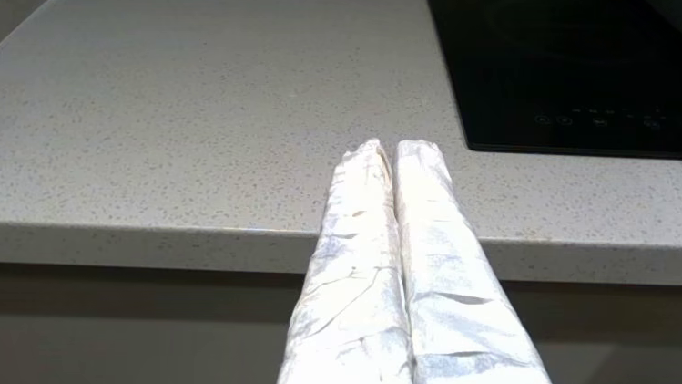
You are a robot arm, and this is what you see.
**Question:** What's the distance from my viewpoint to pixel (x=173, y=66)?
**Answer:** 57.4 cm.

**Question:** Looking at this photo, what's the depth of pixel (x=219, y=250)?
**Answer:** 40.7 cm.

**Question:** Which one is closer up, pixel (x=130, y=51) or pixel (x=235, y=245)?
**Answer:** Pixel (x=235, y=245).

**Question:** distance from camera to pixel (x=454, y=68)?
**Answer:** 58.8 cm.

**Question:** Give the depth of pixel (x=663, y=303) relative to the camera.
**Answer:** 47.4 cm.

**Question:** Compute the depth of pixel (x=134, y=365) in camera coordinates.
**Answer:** 52.5 cm.

